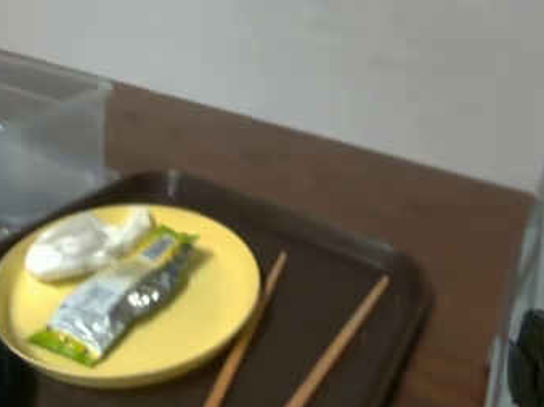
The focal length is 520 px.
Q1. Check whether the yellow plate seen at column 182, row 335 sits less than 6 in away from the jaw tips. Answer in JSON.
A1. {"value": false}

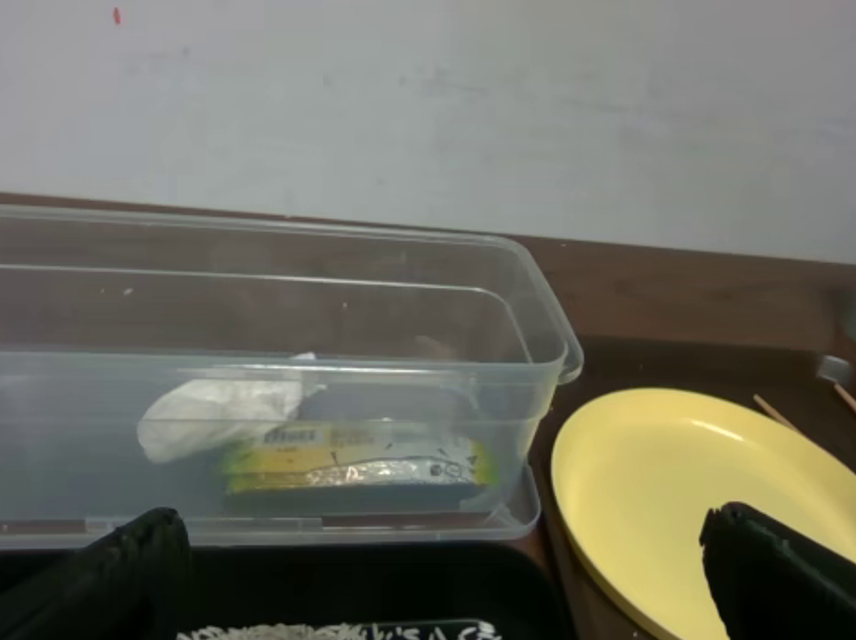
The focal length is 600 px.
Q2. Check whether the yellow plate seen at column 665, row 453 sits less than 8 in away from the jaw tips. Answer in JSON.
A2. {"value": false}

